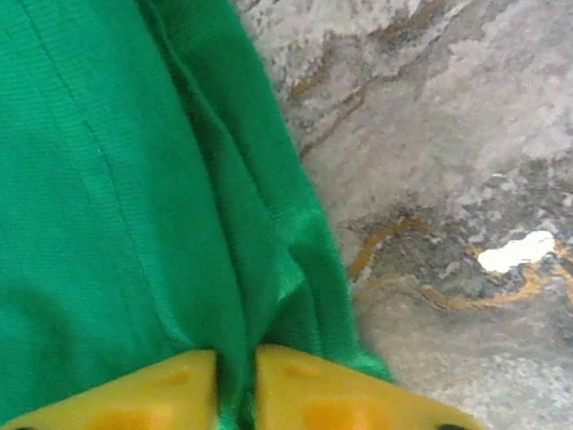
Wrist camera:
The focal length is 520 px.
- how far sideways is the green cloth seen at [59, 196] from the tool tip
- 1.2 inches to the left
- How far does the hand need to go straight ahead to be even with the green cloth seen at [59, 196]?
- approximately 0.3 inches
